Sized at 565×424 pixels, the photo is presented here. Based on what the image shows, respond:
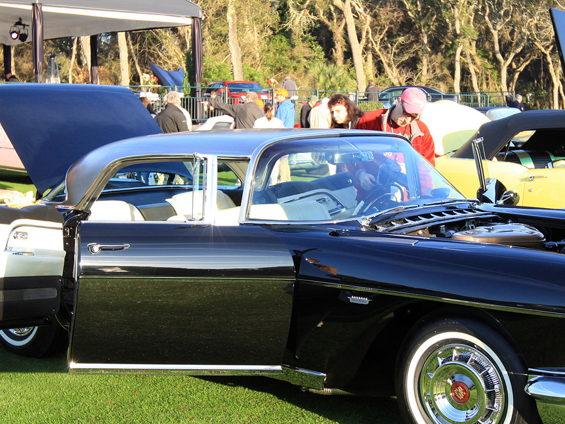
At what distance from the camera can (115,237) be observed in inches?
169

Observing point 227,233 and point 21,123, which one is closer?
point 227,233

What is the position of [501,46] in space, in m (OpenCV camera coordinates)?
(14.11, -10.68, 50.27)

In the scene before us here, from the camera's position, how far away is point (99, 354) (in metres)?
4.24

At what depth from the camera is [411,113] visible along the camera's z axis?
24.2 ft

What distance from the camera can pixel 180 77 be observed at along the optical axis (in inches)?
1036

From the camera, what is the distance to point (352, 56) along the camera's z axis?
50.2 m

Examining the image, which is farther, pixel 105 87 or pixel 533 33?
pixel 533 33

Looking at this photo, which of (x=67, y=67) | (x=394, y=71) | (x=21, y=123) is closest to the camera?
(x=21, y=123)

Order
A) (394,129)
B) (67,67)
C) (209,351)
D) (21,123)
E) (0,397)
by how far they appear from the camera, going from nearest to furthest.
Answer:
(209,351)
(0,397)
(21,123)
(394,129)
(67,67)

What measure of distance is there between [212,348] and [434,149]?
4206mm

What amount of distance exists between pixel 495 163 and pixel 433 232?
4.21 meters

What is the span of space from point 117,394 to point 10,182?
21.9ft

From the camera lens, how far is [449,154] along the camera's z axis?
9.21m

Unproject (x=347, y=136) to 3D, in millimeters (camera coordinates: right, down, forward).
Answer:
(394, -459, 4802)

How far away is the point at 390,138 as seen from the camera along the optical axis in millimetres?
5019

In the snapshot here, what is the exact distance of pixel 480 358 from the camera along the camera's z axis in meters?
3.57

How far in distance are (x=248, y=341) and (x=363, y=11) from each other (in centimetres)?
4643

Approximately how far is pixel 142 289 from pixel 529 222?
97.7 inches

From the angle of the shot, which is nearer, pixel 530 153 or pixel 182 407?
pixel 182 407

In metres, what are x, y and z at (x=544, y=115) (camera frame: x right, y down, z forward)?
(2.83, -1.04, 8.40)

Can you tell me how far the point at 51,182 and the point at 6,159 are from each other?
6.80m

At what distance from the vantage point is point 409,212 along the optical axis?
14.7 ft
